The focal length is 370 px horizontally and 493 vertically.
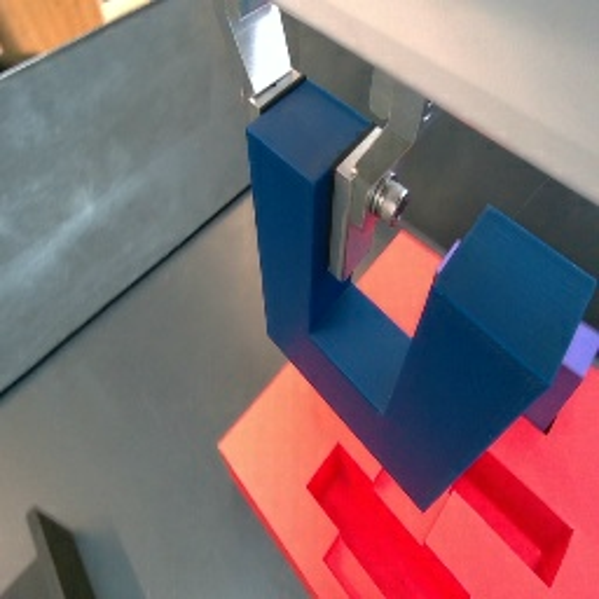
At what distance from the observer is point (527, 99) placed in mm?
60

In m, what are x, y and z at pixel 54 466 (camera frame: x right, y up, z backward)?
(-0.216, -0.114, -0.329)

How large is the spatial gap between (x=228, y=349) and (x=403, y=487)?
0.238m

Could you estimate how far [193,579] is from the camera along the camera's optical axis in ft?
0.908

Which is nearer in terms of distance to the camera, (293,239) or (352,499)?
(293,239)

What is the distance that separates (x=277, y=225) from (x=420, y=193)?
1.089 ft

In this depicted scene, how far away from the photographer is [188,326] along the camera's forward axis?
394 millimetres

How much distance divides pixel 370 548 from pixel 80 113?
448mm

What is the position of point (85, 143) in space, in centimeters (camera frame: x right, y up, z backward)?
(-23.8, 13.4, -41.5)

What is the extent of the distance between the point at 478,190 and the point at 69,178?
1.441ft

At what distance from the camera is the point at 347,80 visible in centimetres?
44.4

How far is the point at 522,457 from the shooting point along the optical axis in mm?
248

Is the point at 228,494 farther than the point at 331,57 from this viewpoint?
No

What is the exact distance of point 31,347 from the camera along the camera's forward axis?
1.248 feet

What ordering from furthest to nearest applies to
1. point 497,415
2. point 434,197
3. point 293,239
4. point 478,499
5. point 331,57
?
point 331,57 > point 434,197 > point 478,499 > point 293,239 > point 497,415

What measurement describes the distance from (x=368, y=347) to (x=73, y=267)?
36.7 centimetres

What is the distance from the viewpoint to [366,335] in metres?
0.167

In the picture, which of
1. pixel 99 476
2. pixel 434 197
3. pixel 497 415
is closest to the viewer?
pixel 497 415

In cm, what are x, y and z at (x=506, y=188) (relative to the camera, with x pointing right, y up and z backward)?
(20.0, 7.8, -33.9)

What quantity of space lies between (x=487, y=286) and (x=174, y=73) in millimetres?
472

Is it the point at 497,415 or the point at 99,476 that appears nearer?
the point at 497,415

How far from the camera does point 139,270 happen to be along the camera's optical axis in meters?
0.429

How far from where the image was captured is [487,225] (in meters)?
0.101
